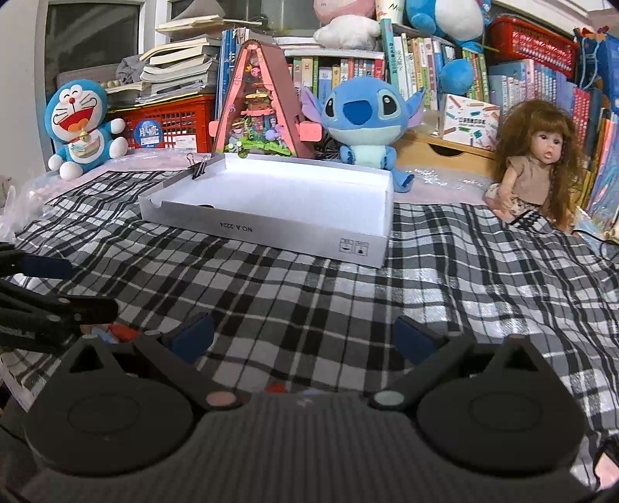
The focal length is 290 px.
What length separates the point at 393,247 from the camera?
0.310 meters

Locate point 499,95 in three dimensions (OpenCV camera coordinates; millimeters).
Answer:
(397, -310, 434)

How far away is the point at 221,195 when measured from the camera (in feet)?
1.299

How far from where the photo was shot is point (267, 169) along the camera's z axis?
48.7cm

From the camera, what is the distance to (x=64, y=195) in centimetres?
40.4

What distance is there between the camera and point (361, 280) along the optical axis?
0.834ft

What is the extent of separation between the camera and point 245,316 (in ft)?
0.703

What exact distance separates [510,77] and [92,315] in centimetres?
71.8

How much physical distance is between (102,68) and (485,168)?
1.022m

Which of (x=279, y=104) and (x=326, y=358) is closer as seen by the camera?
(x=326, y=358)

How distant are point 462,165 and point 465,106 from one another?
120 millimetres

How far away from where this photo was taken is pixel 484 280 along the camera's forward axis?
26.4 centimetres

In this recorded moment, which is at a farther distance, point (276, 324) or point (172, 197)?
point (172, 197)

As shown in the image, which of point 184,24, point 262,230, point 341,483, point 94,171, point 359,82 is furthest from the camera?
point 94,171

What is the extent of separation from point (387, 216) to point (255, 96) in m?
0.322

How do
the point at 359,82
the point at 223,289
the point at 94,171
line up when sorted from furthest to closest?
the point at 94,171
the point at 359,82
the point at 223,289

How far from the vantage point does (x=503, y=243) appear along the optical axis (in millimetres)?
316

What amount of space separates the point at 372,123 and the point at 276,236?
260 mm

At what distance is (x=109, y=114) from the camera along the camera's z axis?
561 millimetres

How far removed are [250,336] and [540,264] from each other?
1.156 feet

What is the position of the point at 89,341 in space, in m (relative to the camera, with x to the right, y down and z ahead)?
(-0.068, 0.030, 0.068)

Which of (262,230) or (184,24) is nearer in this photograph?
(262,230)

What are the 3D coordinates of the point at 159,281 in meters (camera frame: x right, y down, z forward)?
(-0.136, 0.032, 0.241)
